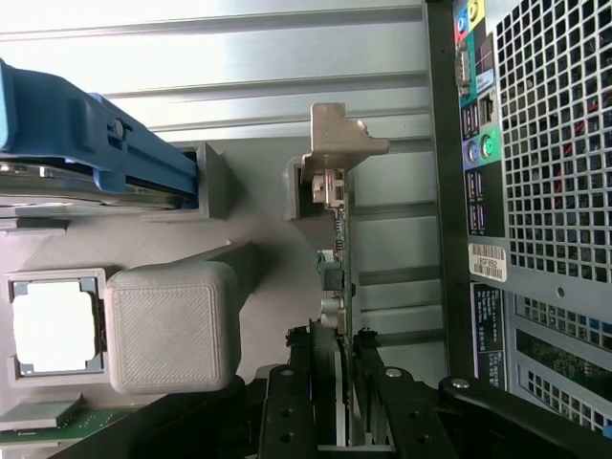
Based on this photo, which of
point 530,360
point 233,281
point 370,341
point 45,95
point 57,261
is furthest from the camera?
point 57,261

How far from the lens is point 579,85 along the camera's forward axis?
0.127 metres

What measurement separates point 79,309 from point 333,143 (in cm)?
17.9

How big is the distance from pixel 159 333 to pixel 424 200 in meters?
0.186

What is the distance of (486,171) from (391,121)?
0.218ft

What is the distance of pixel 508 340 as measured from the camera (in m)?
0.215

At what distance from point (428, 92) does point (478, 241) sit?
0.090 meters

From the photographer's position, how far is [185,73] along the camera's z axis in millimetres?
226

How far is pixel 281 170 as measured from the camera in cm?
22.4

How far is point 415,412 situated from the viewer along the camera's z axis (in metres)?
0.084

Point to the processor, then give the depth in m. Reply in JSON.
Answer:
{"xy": [53, 325], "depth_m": 0.206}

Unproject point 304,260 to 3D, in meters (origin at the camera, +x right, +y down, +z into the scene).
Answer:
(0.000, 0.016, 0.226)

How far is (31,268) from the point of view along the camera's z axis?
0.220m

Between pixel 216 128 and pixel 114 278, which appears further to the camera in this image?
pixel 216 128

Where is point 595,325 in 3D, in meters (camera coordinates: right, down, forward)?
(0.120, 0.038, 0.154)

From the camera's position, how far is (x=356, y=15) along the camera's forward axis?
226 mm

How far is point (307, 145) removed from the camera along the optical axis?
22.5 centimetres

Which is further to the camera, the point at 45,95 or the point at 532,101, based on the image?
the point at 532,101

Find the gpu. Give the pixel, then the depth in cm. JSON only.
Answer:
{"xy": [340, 258], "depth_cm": 14.6}
